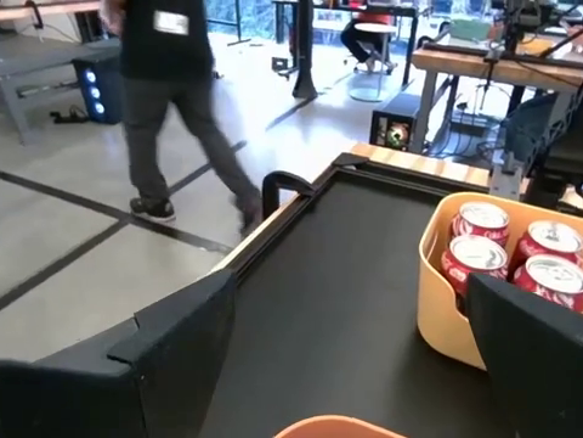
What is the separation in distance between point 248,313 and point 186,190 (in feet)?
6.719

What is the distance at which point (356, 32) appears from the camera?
3977 mm

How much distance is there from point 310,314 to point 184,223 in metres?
1.762

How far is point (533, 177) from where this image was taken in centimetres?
60.7

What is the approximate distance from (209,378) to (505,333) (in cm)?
6.7

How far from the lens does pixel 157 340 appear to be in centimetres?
6.7

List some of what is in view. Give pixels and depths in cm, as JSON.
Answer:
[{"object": "person", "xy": [173, 99], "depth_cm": 169.3}]

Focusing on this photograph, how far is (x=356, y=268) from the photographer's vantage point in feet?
1.794

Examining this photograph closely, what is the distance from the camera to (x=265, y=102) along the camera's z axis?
3761mm

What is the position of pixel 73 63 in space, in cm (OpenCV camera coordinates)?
(-165.2, -117.7, 309.1)

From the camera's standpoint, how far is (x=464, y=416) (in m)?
0.364

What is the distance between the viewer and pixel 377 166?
0.793 metres

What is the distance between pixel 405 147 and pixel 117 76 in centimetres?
238.7

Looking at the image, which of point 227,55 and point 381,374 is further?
point 227,55

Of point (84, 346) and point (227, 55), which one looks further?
point (227, 55)

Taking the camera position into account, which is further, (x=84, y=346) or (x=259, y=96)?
(x=259, y=96)

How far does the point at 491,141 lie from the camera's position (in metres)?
2.741

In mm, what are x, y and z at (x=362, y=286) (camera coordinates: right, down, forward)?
(95, 90, 518)
